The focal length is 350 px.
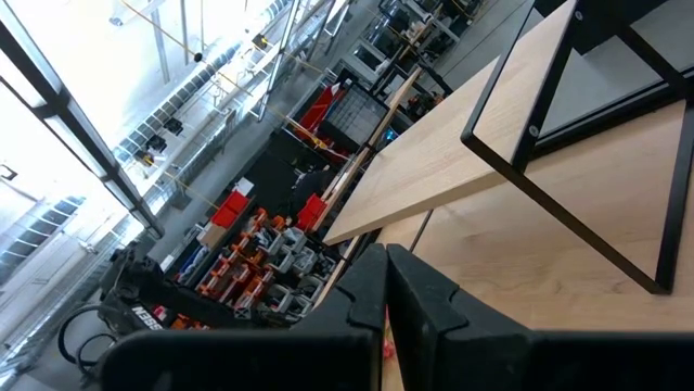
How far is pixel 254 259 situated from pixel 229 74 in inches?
92.19

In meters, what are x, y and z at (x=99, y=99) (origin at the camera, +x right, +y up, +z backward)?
(-1.937, 0.762, -2.714)

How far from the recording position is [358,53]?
387.9cm

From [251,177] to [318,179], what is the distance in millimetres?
1333

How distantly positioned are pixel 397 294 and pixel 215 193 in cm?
392.0

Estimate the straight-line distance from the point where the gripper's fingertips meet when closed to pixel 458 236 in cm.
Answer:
45.1

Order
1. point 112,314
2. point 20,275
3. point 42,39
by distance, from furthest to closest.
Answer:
point 20,275
point 42,39
point 112,314

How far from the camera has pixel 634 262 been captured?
0.27 meters

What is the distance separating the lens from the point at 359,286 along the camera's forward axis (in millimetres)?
74

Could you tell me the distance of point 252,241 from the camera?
2264mm

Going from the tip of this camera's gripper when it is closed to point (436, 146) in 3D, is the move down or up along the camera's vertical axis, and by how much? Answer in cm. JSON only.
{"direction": "up", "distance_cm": 7.2}

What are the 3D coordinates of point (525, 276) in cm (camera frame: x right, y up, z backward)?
(18.2, -8.1, -36.2)

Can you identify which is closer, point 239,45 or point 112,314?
point 112,314

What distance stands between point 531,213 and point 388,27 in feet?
12.46

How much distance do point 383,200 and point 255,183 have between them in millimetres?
3626

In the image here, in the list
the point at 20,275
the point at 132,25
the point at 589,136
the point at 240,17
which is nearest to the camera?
the point at 589,136

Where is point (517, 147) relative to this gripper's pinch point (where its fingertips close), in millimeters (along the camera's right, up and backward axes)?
(96, 50, -111)

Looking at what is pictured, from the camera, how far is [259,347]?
0.03 meters

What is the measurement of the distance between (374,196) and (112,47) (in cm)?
296.3

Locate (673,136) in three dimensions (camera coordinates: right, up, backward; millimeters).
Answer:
(293, 55, -316)

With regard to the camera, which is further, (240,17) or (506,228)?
(240,17)

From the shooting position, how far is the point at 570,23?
27.1cm

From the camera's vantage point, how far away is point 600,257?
0.990 feet

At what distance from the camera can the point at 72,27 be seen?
7.273ft

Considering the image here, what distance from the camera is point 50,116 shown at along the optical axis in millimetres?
1870

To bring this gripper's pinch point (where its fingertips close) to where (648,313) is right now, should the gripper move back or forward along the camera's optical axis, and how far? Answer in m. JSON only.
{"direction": "forward", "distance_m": 0.133}

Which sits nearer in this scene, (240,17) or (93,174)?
(93,174)
